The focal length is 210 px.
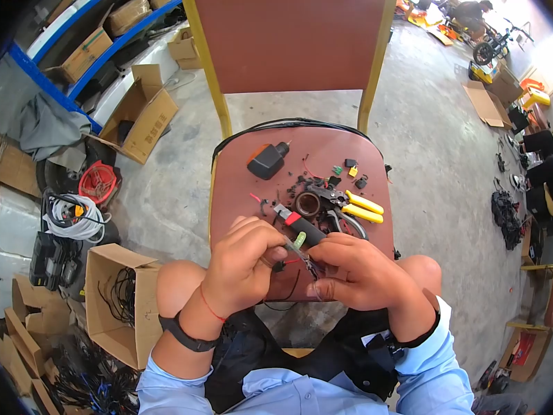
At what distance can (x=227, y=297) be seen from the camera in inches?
8.05

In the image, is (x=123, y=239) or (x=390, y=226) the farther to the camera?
(x=123, y=239)

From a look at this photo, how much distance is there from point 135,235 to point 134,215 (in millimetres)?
100

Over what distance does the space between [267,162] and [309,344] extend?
73.9cm

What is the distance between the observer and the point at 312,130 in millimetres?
462

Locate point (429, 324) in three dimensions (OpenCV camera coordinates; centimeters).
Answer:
(21.0, 16.1, 20.3)

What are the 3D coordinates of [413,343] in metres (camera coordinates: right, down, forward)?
(0.190, 0.189, 0.204)

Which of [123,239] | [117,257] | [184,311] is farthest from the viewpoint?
[123,239]

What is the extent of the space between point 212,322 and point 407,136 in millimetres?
1158

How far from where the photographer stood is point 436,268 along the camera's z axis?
30.1 centimetres

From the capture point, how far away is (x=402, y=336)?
0.22 metres

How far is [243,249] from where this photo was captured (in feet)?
0.65

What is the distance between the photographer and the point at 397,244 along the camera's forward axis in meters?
0.80

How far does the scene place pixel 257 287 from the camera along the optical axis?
210 mm

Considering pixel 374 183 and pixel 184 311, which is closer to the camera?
pixel 184 311

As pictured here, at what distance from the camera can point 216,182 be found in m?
0.45

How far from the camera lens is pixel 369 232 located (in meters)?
0.39

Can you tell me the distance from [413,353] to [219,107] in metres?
0.61

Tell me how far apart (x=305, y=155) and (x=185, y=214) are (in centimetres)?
68.8

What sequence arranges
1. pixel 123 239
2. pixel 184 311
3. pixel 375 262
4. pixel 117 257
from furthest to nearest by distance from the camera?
pixel 123 239 → pixel 117 257 → pixel 184 311 → pixel 375 262

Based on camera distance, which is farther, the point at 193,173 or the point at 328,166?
the point at 193,173

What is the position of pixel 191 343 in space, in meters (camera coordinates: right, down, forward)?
(-0.118, 0.184, 0.229)

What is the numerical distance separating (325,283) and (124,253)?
2.541ft
